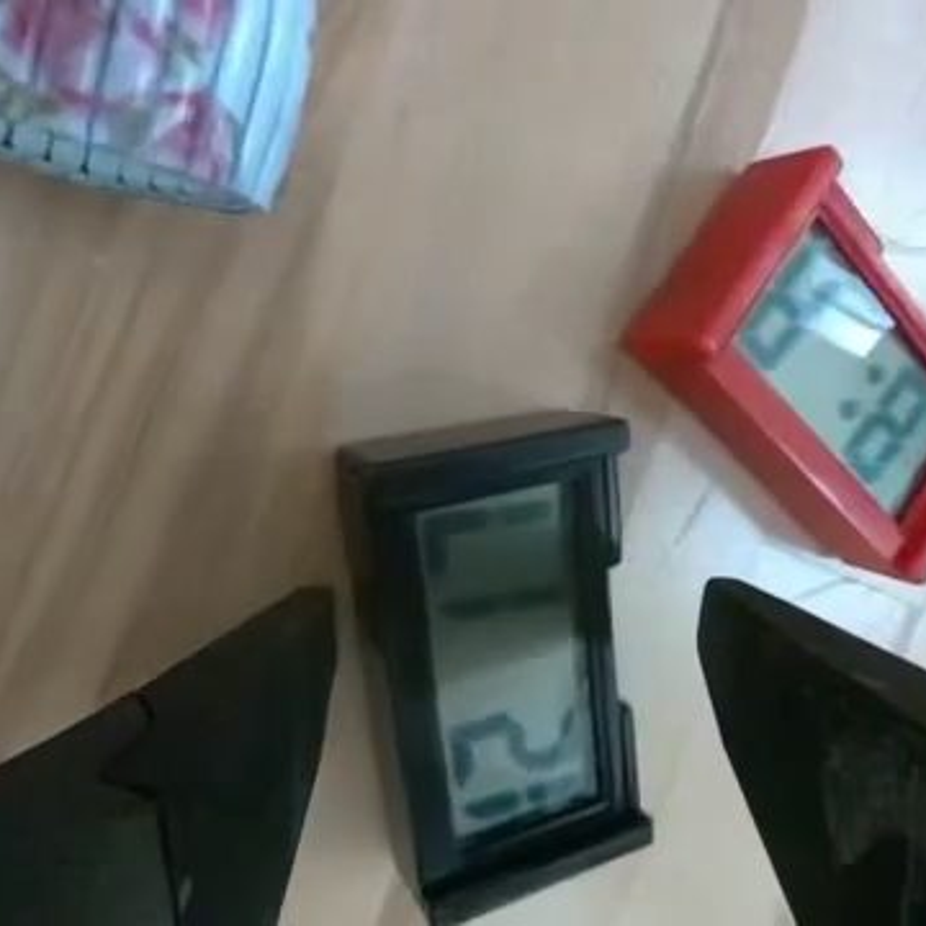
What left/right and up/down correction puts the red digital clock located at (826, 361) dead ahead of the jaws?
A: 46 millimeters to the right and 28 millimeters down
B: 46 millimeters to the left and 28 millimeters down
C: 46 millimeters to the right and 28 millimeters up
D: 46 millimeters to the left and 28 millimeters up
C
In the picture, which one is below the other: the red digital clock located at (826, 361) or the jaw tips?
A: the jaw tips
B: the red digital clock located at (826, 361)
A
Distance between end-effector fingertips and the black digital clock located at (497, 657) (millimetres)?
7 millimeters.
